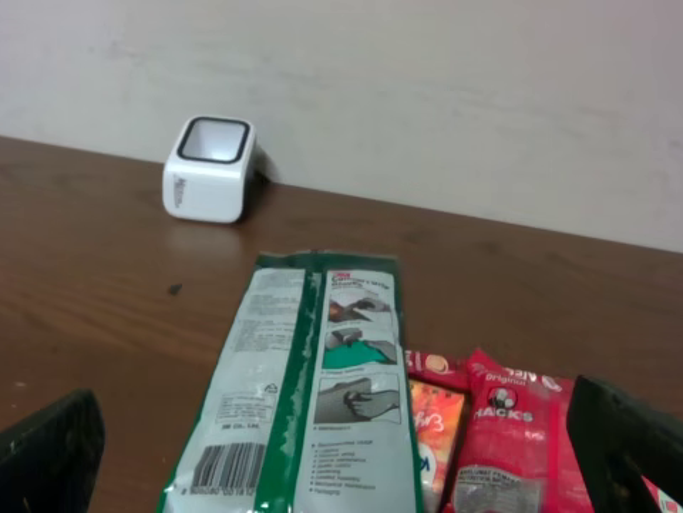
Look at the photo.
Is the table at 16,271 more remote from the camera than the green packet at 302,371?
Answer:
yep
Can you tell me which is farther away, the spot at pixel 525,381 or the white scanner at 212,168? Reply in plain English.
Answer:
It's the white scanner at 212,168.
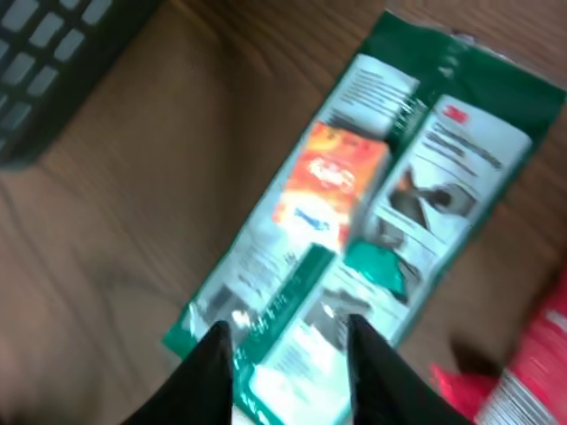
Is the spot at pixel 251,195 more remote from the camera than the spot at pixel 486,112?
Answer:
yep
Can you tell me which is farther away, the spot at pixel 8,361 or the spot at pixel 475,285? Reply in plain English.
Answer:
It's the spot at pixel 8,361.
